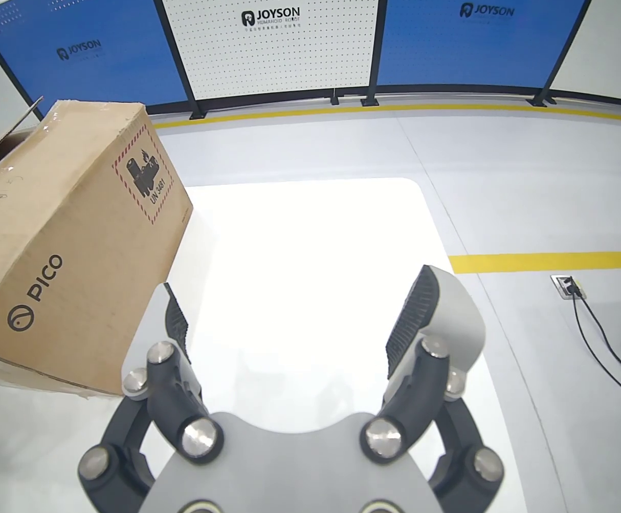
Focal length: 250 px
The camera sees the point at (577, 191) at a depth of 137 centimetres.
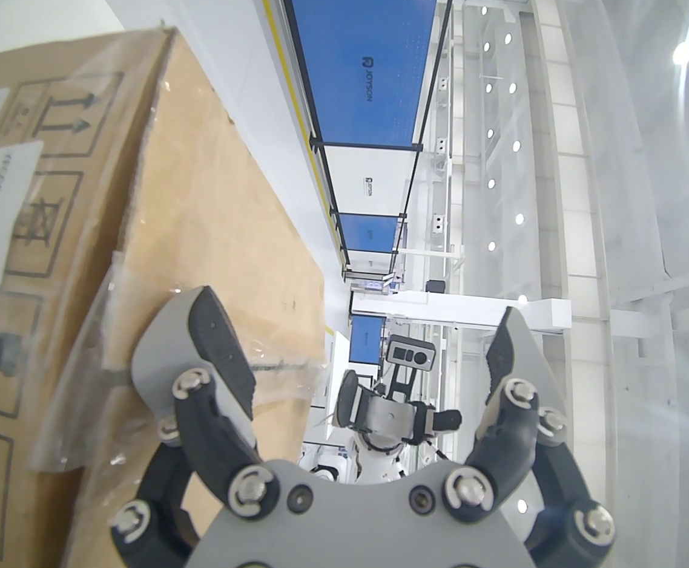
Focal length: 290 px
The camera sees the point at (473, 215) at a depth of 911 centimetres.
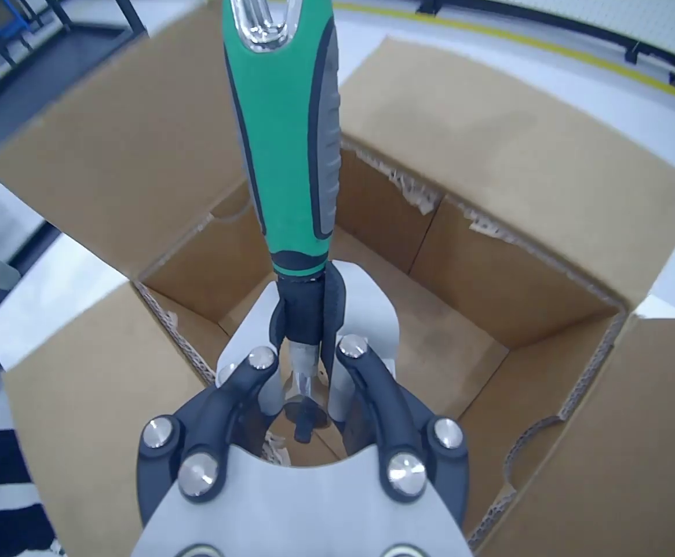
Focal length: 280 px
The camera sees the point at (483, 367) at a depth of 33 centimetres.
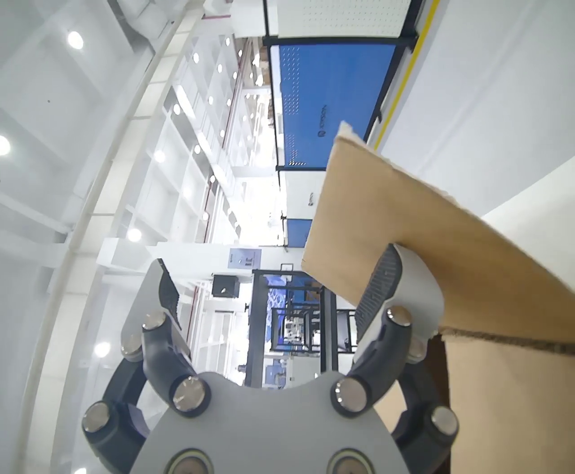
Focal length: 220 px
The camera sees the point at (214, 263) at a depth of 384 centimetres.
